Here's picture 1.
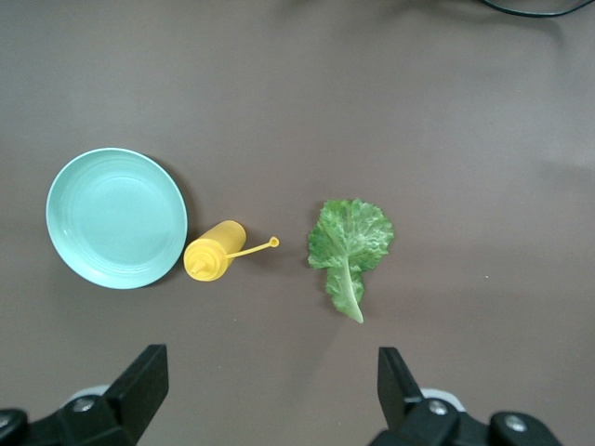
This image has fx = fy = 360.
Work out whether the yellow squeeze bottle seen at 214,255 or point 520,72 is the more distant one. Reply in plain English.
Of the yellow squeeze bottle seen at 214,255 and point 520,72, the more distant from the viewpoint is point 520,72.

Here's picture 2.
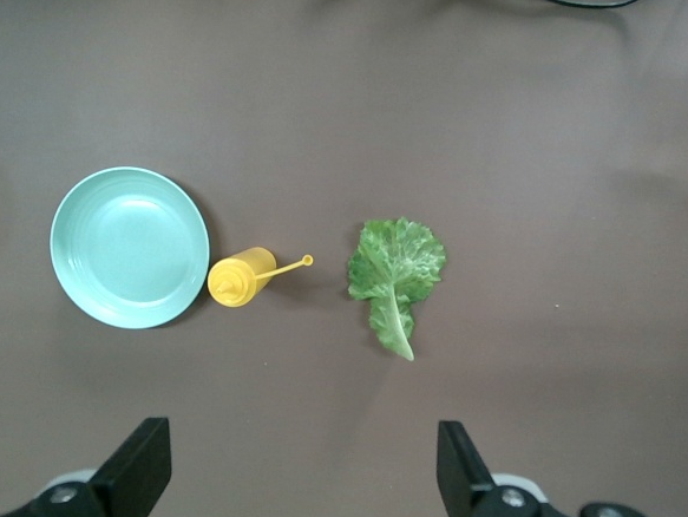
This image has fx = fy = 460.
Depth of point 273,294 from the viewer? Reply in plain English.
Seen from the camera, point 273,294 lies at a depth of 23.0 inches.

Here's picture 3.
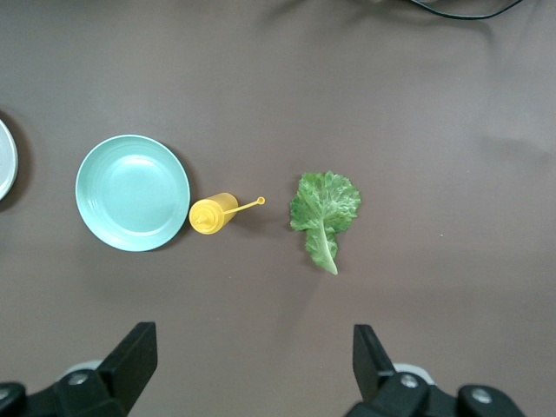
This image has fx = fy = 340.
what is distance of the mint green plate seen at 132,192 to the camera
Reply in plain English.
The mint green plate seen at 132,192 appears at a camera distance of 23.2 inches.

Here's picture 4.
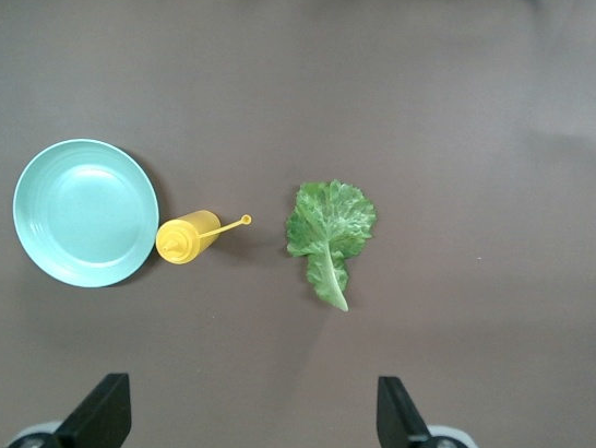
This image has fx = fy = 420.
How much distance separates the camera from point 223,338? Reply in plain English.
The z-distance from the camera to point 223,338 is 23.6 inches.

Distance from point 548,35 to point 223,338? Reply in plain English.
The distance from point 223,338 to point 548,35 is 23.5 inches.

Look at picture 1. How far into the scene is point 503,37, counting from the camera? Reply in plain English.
The range from the camera to point 503,37 is 18.8 inches.

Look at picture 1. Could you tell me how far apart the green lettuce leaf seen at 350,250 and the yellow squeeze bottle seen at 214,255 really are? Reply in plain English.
Measured point to point, the green lettuce leaf seen at 350,250 and the yellow squeeze bottle seen at 214,255 are 8.0 inches apart.

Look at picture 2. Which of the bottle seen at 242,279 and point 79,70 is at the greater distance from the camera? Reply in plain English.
Of the pair the bottle seen at 242,279 and point 79,70, the one farther out is point 79,70.

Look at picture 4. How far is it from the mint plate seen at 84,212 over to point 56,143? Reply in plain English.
The distance of the mint plate seen at 84,212 from point 56,143 is about 4.0 inches.

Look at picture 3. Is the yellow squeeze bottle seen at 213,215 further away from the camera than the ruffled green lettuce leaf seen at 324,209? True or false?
false

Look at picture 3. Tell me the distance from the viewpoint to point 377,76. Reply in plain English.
From the lens, point 377,76 is about 22.1 inches away.

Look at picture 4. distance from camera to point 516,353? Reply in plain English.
In camera coordinates, point 516,353 has a depth of 23.8 inches.

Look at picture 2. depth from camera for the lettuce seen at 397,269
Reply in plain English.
The camera depth at the lettuce seen at 397,269 is 22.1 inches.

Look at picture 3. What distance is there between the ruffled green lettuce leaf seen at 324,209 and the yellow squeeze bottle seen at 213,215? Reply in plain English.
The 3D distance between the ruffled green lettuce leaf seen at 324,209 and the yellow squeeze bottle seen at 213,215 comes to 8.1 inches.

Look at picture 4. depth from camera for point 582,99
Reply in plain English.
The range from the camera to point 582,99 is 22.4 inches.

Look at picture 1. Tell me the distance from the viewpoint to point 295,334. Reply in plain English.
Point 295,334 is at a depth of 21.6 inches.

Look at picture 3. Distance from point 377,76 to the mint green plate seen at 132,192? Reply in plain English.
The segment joining the mint green plate seen at 132,192 and point 377,76 has a length of 18.3 inches.

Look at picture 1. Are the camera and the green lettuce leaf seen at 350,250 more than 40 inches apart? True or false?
false

